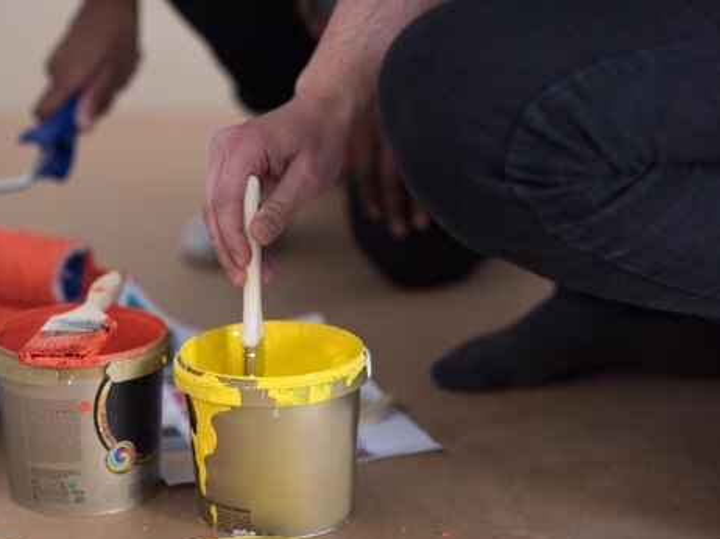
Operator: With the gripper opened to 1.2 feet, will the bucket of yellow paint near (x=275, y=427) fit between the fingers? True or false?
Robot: true
